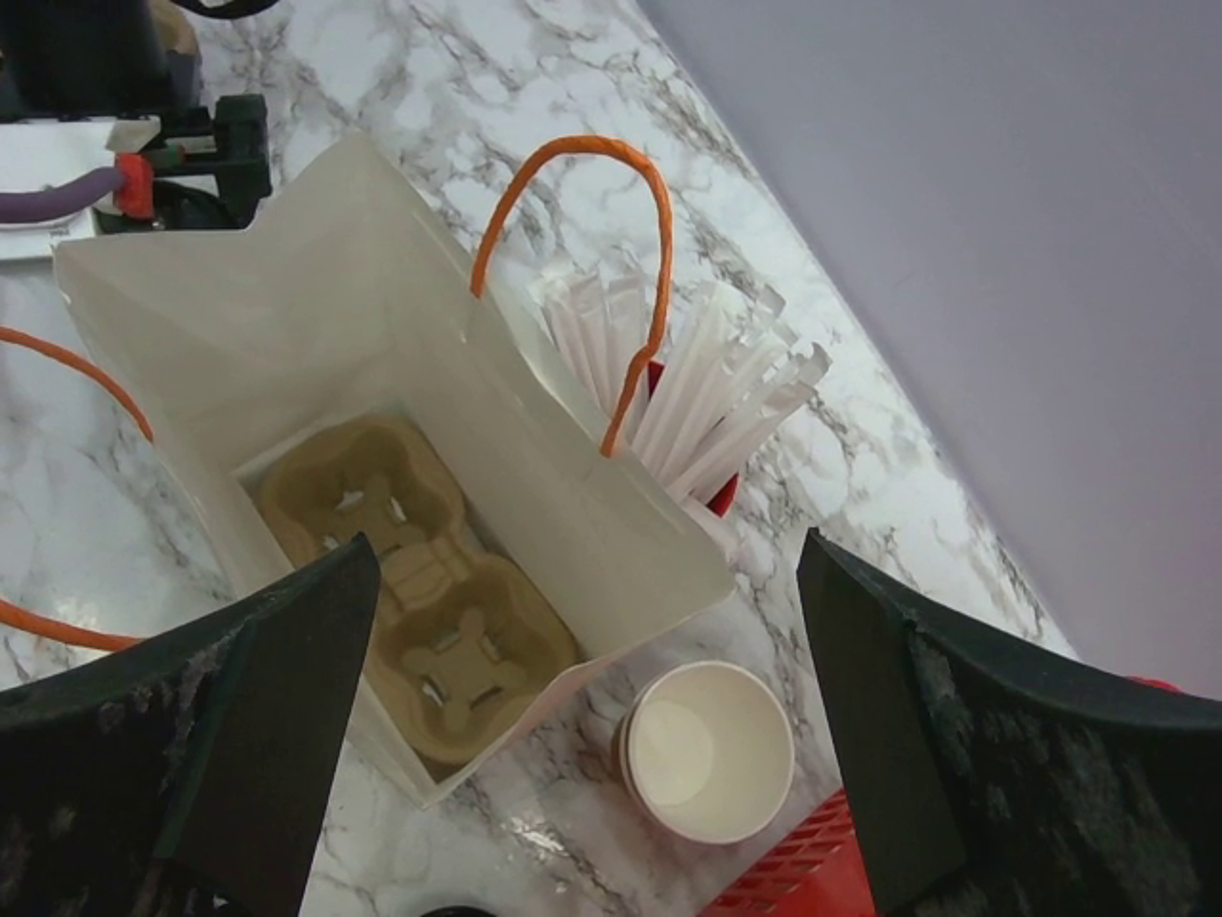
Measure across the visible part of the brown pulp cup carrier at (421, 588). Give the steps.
Real size ~ 21.2 cm
Opposite edges: (315, 434), (515, 725)
Apparent size = sqrt((515 - 315)**2 + (725 - 434)**2) = 353 px
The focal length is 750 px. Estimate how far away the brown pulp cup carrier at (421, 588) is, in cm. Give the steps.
Distance = focal length * real size / apparent size = 750 * 21.2 / 353 = 45.0 cm
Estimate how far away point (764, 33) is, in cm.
62.1
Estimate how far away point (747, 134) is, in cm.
68.4
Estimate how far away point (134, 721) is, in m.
0.08
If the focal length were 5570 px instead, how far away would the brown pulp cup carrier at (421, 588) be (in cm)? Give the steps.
Distance = focal length * real size / apparent size = 5570 * 21.2 / 353 = 334.5 cm
